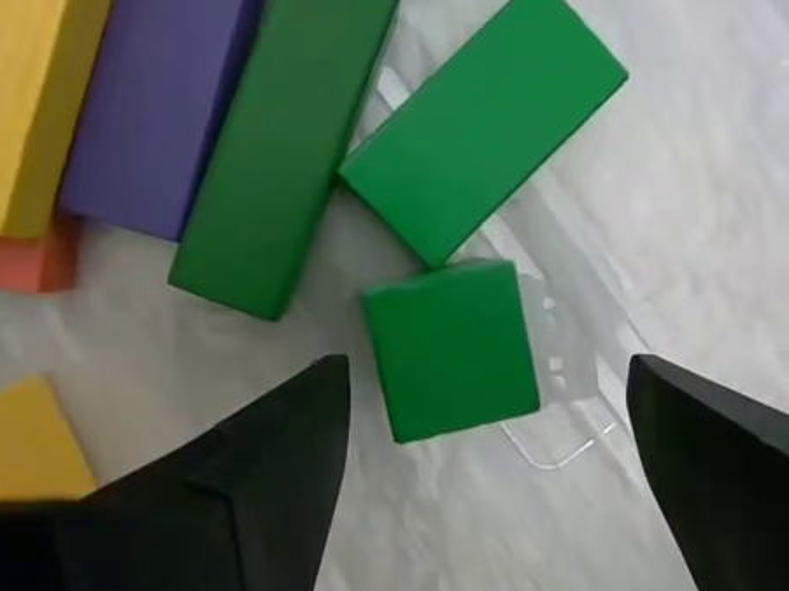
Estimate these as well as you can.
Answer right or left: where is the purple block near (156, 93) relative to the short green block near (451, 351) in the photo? left
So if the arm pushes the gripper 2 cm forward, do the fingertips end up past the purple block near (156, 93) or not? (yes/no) no
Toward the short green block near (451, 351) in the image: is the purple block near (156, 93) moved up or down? down
